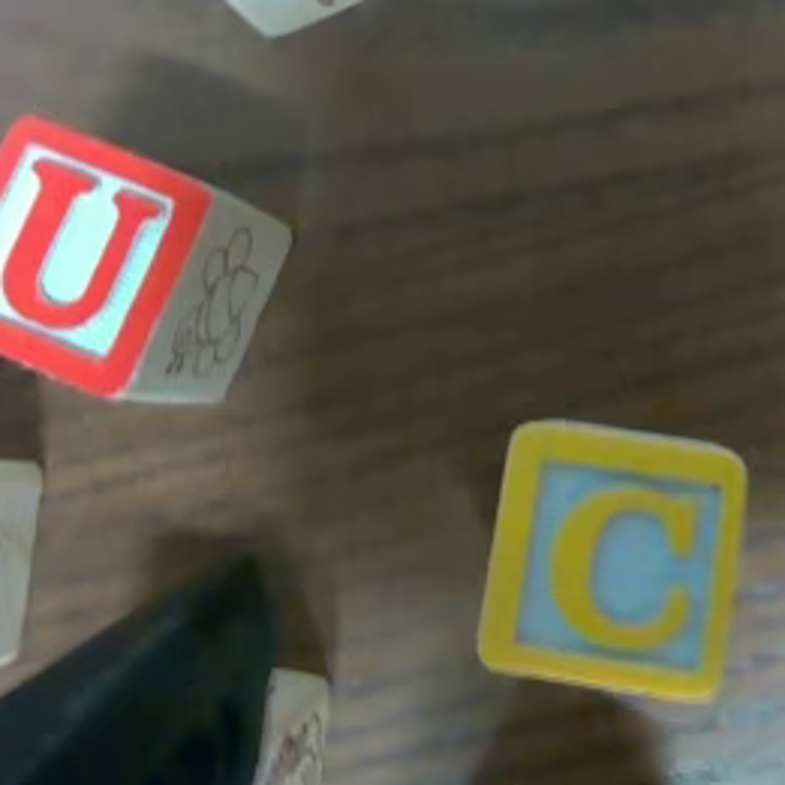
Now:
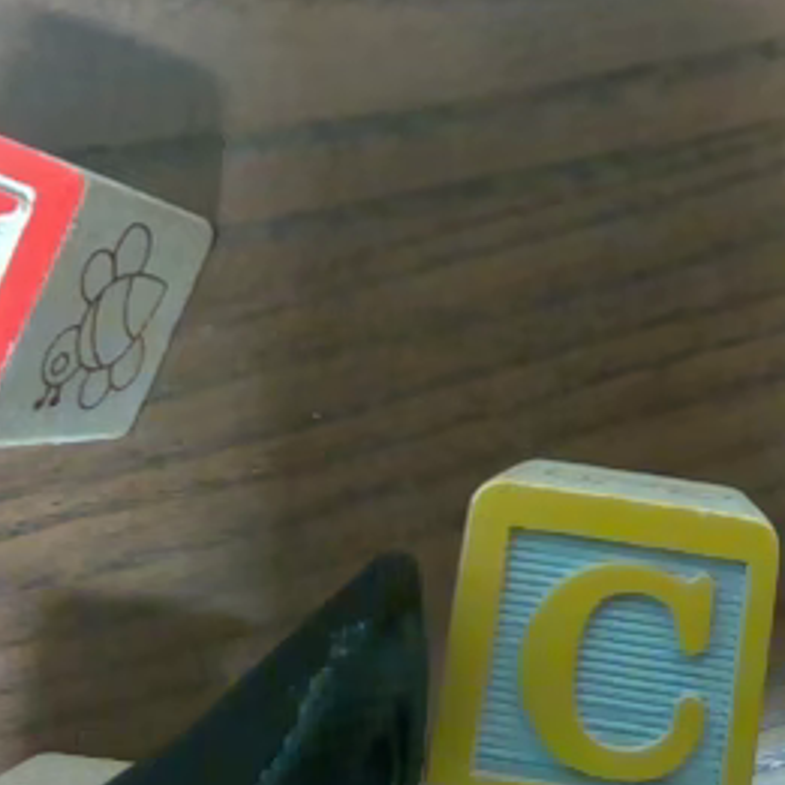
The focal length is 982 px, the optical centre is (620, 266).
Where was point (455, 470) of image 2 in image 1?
[490, 431]
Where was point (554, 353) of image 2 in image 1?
[570, 335]
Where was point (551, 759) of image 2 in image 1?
[572, 632]
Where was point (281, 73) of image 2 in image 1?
[347, 107]
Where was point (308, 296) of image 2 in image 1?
[370, 288]
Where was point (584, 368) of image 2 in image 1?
[594, 347]
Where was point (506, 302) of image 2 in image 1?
[531, 294]
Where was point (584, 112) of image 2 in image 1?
[595, 141]
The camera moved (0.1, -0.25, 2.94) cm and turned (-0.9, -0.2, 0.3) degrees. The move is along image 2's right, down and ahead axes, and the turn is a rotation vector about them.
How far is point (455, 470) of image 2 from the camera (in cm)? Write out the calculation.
Same point in image 1: (490, 431)
Lens distortion: small
With the camera's turn undone = (490, 431) rotated by (0.9, 0.2, -0.3) degrees = (495, 416)
Disparity in y = 416 - 470 = -54 px
Pixels from centre = 416 - 266 = 150 px
Depth = (focal length * move down - pixels from centre * move ahead) / disparity = (982 * (-0.25) - 150 * 2.94) / (-54) = (-245.5 - 441) / (-54) = -686.5 / (-54) = 12.7 cm
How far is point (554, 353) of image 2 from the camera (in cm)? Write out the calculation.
Same point in image 1: (570, 335)
Lens distortion: small
With the camera's turn undone = (570, 335) rotated by (0.9, 0.2, -0.3) degrees = (574, 320)
Disparity in y = 320 - 353 = -33 px
Pixels from centre = 320 - 266 = 54 px
Depth = (focal length * move down - pixels from centre * move ahead) / disparity = (982 * (-0.25) - 54 * 2.94) / (-33) = (-245.5 - 158.76) / (-33) = -404.26 / (-33) = 12.3 cm
